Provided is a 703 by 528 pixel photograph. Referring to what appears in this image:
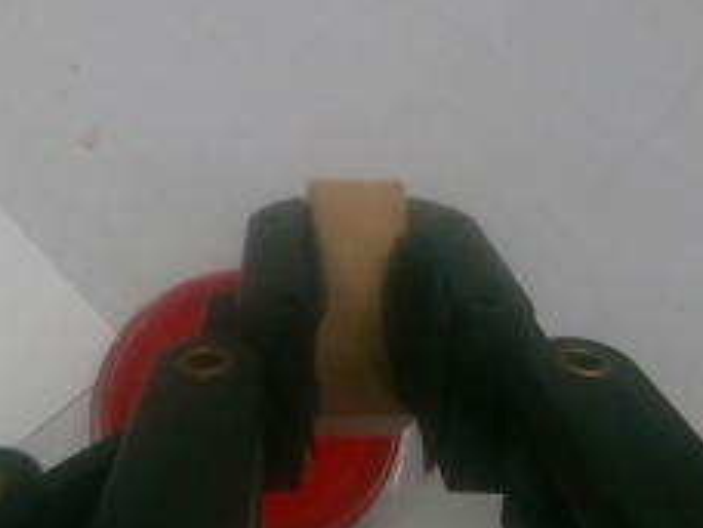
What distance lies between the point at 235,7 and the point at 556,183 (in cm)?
14.3

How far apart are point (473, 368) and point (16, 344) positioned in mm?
147

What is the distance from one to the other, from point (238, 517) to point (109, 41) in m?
0.23

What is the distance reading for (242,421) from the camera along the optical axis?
6.4cm

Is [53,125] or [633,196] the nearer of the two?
[53,125]

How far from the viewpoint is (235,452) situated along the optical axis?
61 mm

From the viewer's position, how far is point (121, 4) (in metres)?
0.26

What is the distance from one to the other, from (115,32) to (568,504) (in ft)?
0.80

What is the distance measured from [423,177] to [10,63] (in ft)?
0.51

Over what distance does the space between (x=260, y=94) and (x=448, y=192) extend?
0.08 metres

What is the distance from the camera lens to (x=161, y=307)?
0.18 meters

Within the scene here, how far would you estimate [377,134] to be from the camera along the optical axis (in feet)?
0.79

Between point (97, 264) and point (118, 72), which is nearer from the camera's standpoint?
point (97, 264)

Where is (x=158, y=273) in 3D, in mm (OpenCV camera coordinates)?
(-58, 3, 199)

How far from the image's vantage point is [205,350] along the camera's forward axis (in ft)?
0.24

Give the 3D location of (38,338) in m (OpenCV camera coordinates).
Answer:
(-0.088, 0.021, 0.182)

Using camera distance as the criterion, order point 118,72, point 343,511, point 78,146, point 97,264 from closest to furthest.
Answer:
point 343,511
point 97,264
point 78,146
point 118,72

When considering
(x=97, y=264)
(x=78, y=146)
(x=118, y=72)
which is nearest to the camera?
(x=97, y=264)

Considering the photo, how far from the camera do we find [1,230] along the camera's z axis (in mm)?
198

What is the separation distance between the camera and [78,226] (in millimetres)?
203

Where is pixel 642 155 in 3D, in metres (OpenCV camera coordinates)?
(0.108, -0.041, 0.257)

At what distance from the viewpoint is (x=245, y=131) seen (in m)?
0.23

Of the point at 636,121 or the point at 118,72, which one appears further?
the point at 636,121
